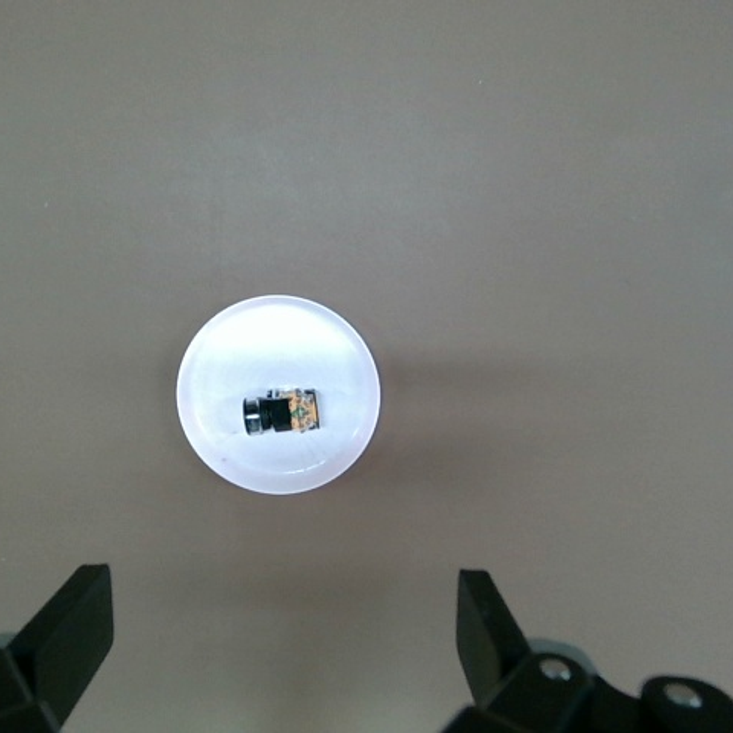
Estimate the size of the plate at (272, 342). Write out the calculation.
Real span ≈ 18.6 cm
Edge pixels: (176, 394), (379, 394)
Apparent span = 379 − 176 = 203 px
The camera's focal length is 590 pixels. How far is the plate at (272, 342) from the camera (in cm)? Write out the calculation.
Depth = focal length × real span / apparent span = 590 × 18.6 / 203 = 54.1 cm
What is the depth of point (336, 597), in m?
0.59
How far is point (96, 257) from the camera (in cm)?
53.6
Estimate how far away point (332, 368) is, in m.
0.55
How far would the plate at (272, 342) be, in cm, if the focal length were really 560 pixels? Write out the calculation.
Depth = focal length × real span / apparent span = 560 × 18.6 / 203 = 51.3 cm
